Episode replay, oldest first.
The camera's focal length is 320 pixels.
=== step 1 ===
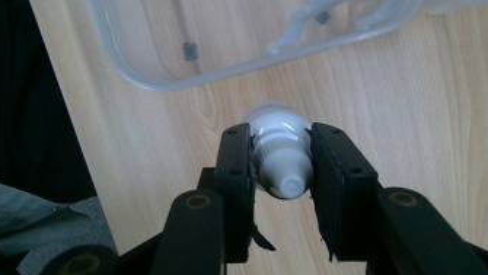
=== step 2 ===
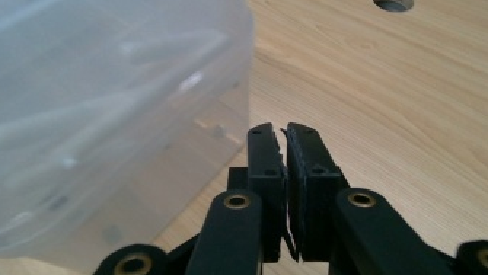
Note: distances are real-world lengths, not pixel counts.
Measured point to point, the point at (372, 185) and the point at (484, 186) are 8.9cm apart.
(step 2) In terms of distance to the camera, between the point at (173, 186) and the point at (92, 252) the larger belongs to the point at (173, 186).
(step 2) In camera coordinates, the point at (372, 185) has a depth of 25.1cm.
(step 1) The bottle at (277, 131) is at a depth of 10.3cm.
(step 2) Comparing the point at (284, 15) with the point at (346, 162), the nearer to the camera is the point at (346, 162).
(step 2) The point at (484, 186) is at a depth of 24.5cm.
